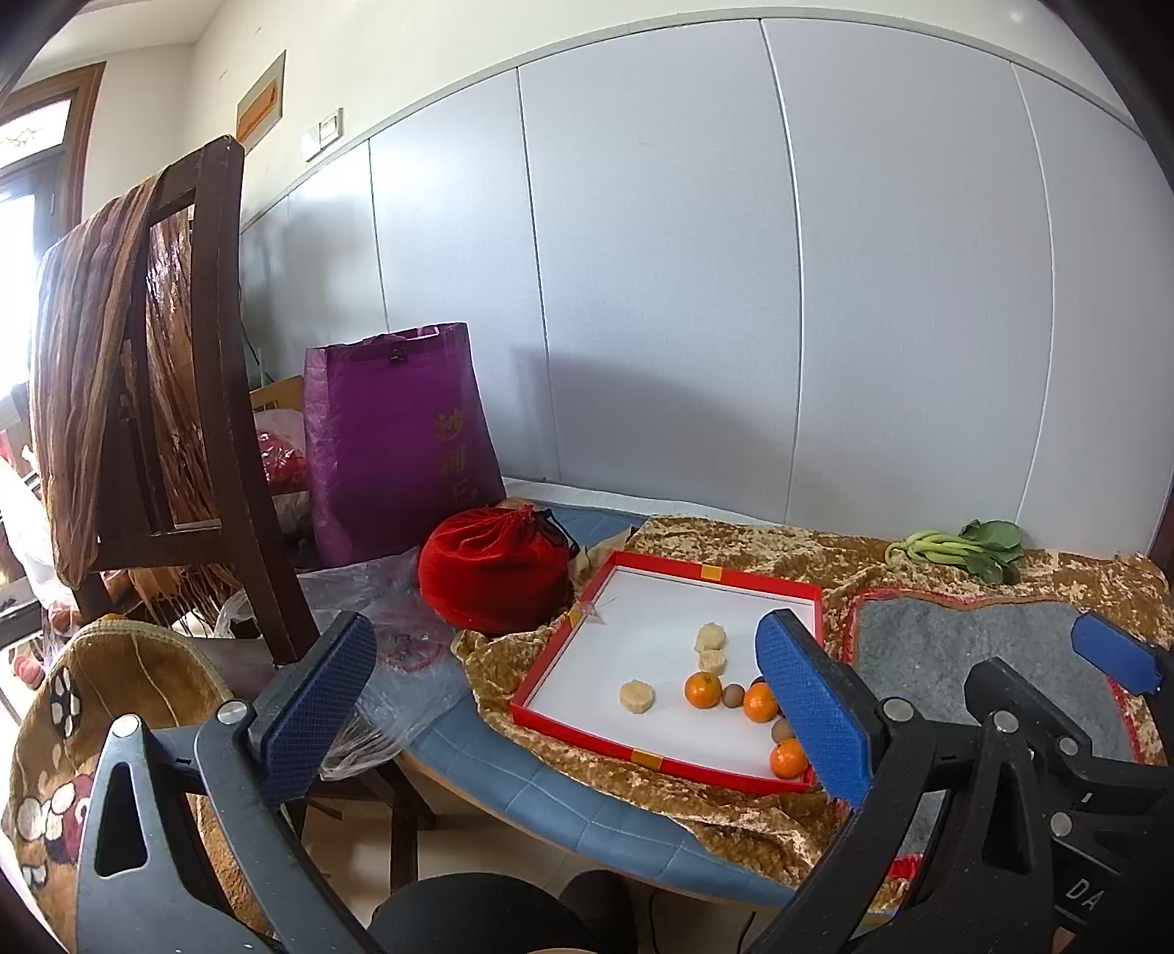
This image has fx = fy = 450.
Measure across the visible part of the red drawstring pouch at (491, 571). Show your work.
Actual span ≈ 16.7 cm
Opposite edges: (419, 576), (567, 566)
Span in the image = √((567 − 419)² + (576 − 566)²) = 148 px
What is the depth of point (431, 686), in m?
0.40
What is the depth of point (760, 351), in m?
0.55
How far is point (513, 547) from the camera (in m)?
0.48
